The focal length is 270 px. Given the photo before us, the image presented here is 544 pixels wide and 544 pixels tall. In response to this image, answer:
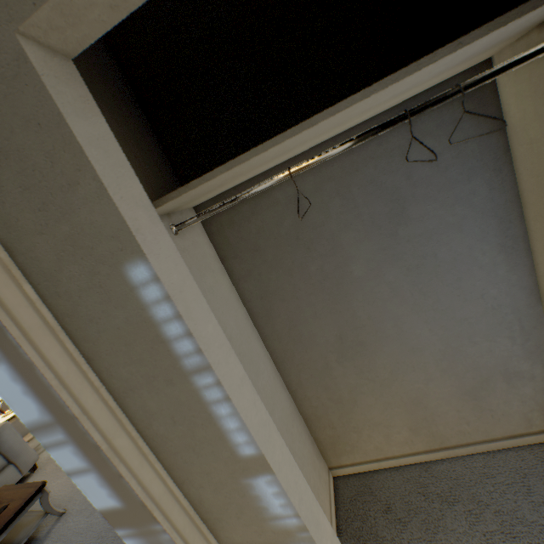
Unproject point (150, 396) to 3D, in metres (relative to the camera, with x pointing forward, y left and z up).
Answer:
(0.71, 0.32, -0.32)

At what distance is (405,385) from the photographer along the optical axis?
1396mm

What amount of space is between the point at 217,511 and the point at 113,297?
2.38 feet

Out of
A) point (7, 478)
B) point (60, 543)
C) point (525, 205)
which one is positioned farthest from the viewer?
point (7, 478)

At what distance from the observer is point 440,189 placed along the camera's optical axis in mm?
1080

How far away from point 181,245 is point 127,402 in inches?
21.8

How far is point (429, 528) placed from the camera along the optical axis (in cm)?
127

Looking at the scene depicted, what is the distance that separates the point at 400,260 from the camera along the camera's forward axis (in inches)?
47.0

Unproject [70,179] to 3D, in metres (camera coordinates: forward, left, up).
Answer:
(0.54, 0.40, 0.18)

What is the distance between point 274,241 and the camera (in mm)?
1247

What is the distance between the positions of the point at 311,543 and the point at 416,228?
115 centimetres

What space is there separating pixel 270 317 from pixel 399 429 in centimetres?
95

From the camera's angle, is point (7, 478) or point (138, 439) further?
point (7, 478)

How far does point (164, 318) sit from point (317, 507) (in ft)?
2.73

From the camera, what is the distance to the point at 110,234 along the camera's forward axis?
570 millimetres

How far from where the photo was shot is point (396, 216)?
1137mm

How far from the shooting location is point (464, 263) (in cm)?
116

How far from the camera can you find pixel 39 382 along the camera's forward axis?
597 mm

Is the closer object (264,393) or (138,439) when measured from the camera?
(138,439)

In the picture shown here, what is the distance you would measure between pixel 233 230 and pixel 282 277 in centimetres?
32

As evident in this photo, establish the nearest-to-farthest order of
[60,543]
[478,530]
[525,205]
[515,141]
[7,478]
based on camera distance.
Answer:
1. [515,141]
2. [525,205]
3. [478,530]
4. [60,543]
5. [7,478]

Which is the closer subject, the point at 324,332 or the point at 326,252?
the point at 326,252

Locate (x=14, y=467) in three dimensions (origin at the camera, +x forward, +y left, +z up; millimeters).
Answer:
(3002, 2847, -2153)
